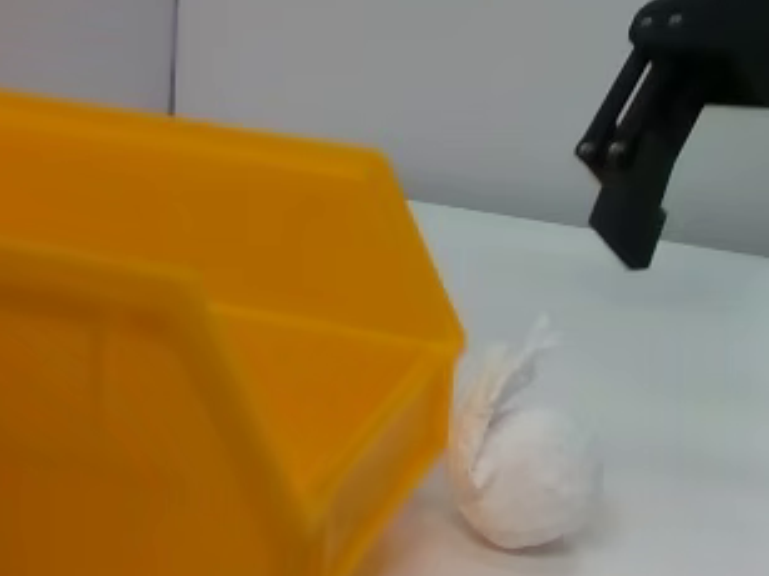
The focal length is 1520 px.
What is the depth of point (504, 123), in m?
0.895
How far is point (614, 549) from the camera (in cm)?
51.3
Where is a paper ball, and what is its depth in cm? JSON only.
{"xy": [522, 467], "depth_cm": 49.2}
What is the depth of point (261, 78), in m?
0.908
